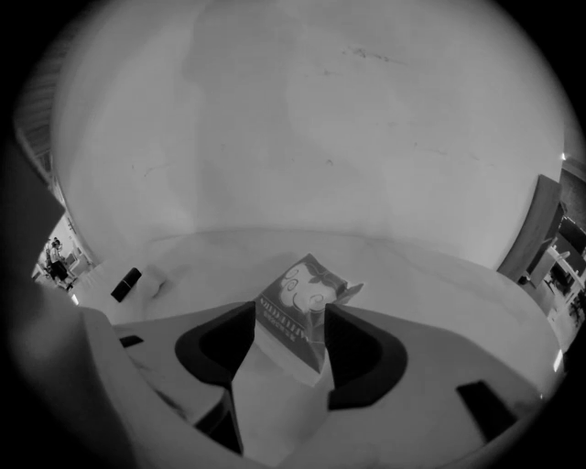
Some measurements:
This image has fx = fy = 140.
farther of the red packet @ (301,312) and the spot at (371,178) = The spot at (371,178)
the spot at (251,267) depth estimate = 0.194 meters
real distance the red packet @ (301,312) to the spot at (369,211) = 0.203 meters
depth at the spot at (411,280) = 0.143 meters
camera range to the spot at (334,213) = 0.236 meters
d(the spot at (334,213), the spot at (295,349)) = 0.208 meters
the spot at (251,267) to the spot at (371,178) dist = 0.233 meters
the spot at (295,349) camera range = 0.089 meters
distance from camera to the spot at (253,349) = 0.103 meters
